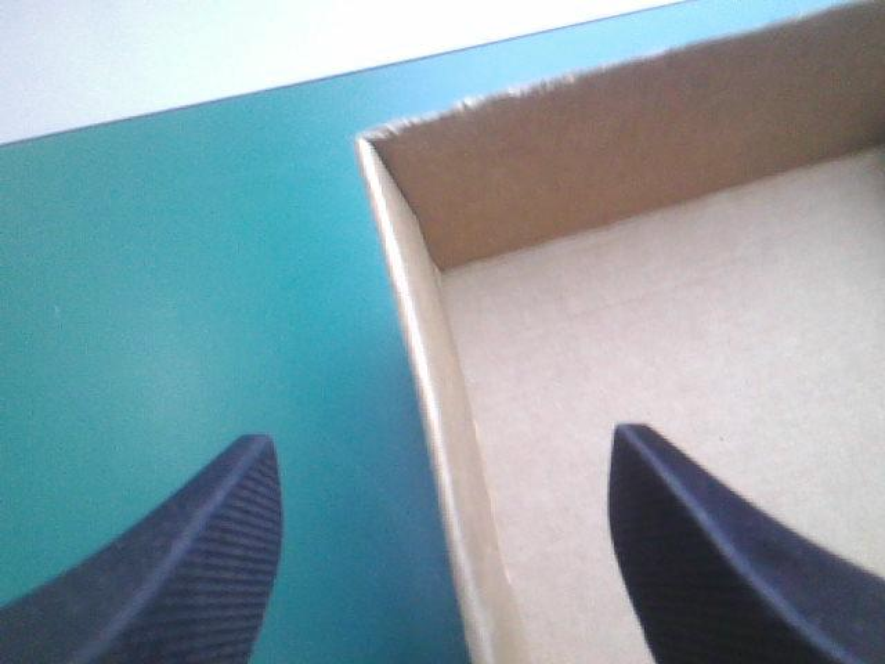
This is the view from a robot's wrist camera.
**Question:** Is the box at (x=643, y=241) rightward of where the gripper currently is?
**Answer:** Yes

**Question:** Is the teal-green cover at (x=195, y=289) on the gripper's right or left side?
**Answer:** Left

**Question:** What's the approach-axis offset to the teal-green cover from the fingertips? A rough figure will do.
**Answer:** Around 17 cm

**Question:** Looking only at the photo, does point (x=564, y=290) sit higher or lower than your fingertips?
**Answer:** Higher

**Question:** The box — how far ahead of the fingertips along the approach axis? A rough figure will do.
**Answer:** Around 15 cm

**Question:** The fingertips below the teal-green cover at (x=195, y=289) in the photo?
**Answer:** Yes

